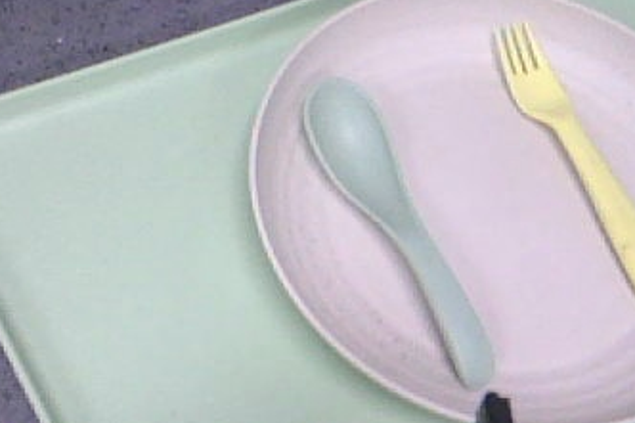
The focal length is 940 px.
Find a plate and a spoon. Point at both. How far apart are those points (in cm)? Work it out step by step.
Plate: at (586, 360), depth: about 40.2 cm
Spoon: at (343, 125), depth: about 41.6 cm
Difference across the image: about 14.7 cm
Depth difference = 41.6 - 40.2 = 1.4 cm
Total distance = sqrt(difference across the image^2 + depth difference^2) = sqrt(14.7^2 + 1.4^2) = 14.8 cm
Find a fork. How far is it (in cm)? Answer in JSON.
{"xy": [534, 87], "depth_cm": 45.9}
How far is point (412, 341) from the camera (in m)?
0.389
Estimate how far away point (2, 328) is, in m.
0.355
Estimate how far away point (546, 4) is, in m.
0.460
